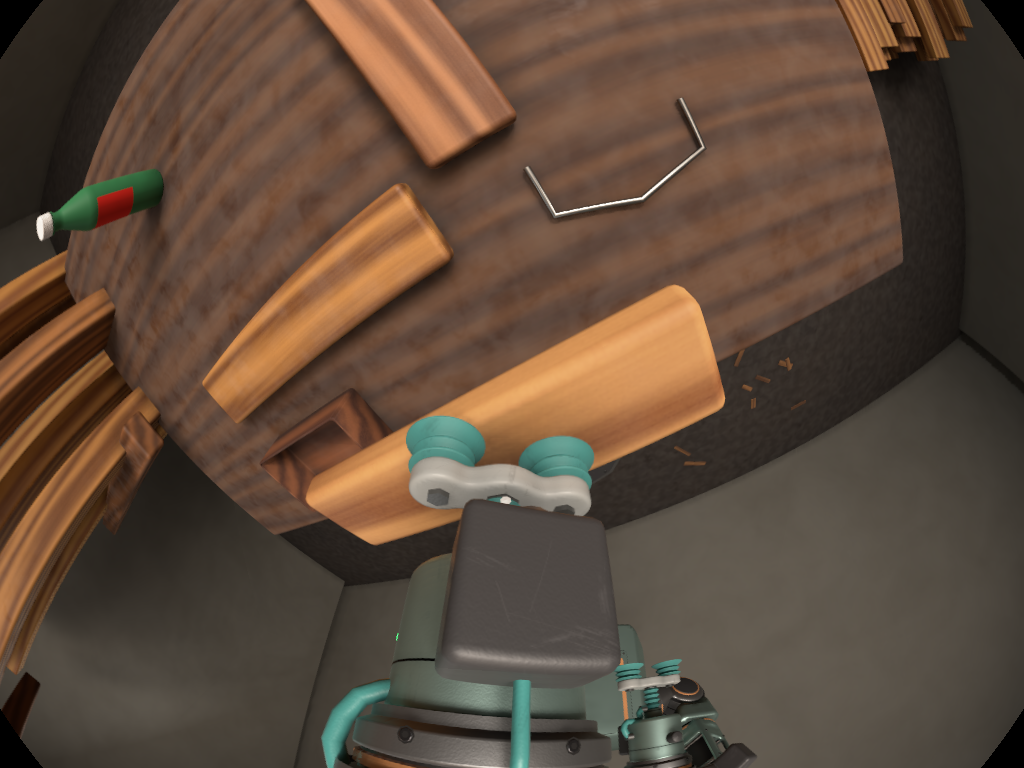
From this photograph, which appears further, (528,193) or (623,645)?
(623,645)

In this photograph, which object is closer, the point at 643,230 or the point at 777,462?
the point at 643,230

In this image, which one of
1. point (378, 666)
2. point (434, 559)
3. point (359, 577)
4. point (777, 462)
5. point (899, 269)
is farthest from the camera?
point (359, 577)

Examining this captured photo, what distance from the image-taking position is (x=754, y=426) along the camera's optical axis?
1.473 metres

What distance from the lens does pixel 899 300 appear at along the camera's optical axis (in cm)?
103.2

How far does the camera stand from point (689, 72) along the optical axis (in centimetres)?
24.5

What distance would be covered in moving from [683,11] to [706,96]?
0.104 metres

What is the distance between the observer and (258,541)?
2058 mm

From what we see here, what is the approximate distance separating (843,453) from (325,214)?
7.354 feet

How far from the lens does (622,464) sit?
63.71 inches

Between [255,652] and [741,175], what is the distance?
3111 millimetres

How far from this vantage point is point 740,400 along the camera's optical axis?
1395mm

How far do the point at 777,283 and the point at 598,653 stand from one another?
48.0 cm

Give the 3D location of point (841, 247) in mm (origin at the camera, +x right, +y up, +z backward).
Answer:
(439, 182, -322)

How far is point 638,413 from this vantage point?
138 mm

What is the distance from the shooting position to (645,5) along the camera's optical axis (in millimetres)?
206

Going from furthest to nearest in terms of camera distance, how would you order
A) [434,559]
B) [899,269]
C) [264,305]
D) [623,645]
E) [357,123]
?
1. [899,269]
2. [623,645]
3. [264,305]
4. [357,123]
5. [434,559]

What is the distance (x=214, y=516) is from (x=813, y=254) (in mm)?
3061

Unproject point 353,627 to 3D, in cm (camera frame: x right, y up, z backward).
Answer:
(-122.7, -188.4, -220.6)

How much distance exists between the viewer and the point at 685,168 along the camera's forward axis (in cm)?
30.6

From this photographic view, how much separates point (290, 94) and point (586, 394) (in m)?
0.447

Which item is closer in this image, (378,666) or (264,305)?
(264,305)

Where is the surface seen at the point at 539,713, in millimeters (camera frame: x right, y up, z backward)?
(6, -68, -53)
